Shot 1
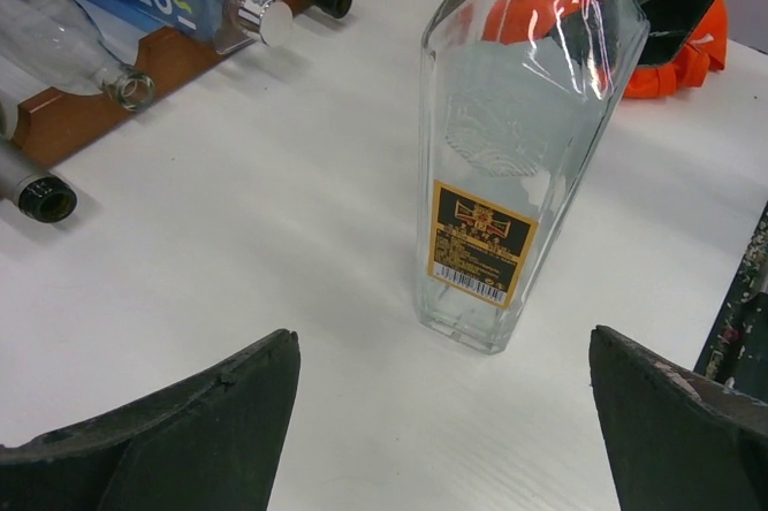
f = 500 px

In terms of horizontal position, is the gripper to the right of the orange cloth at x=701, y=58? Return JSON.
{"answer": false}
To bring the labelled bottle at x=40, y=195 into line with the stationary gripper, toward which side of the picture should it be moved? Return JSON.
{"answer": "right"}
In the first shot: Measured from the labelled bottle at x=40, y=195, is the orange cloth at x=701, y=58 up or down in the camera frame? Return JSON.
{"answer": "up"}
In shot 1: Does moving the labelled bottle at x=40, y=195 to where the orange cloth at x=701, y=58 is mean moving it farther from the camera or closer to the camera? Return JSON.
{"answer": "farther"}
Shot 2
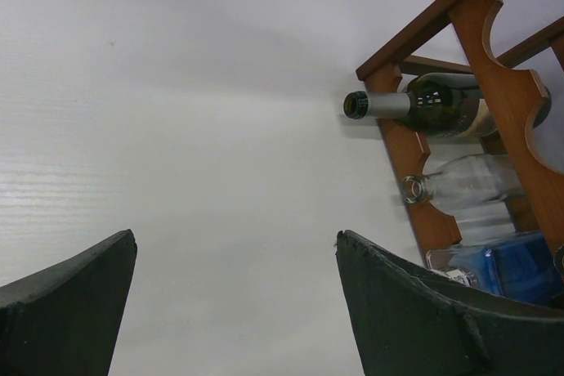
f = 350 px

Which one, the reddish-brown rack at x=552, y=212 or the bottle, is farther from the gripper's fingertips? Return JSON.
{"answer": "bottle"}
